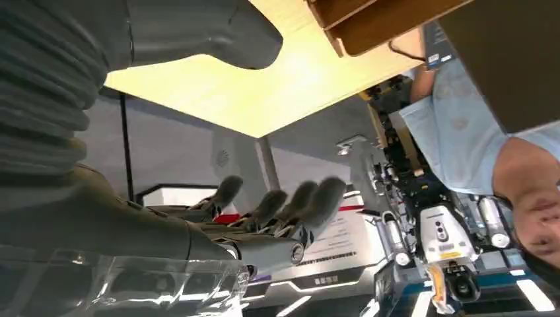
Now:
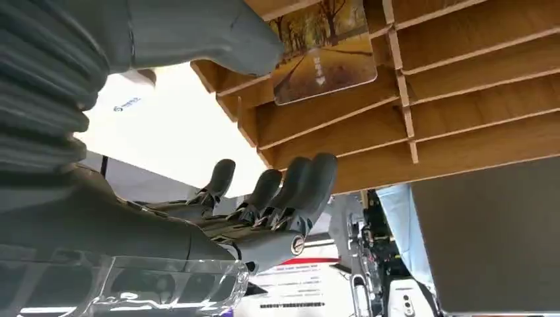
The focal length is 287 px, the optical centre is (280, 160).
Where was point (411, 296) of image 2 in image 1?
[442, 221]
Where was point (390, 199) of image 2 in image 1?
[414, 116]
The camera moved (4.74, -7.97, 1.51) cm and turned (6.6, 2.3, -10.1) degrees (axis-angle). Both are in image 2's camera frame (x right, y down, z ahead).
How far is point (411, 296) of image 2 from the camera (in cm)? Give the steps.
Match in image 1: (442, 221)
Lens distortion: small
With the camera's turn undone = (442, 221) rotated by (-6.6, -2.3, 10.1) degrees = (417, 282)
Shift in y = 282 − 296 = -14 px
Pixels from centre = 282 − 160 = 122 px
Depth = (focal length × move down − pixels from centre × move ahead) / shift = (287 × (-7.97) − 122 × 1.51) / (-14) = (-2287.39 − 184.22) / (-14) = -2471.61 / (-14) = 176.5 cm
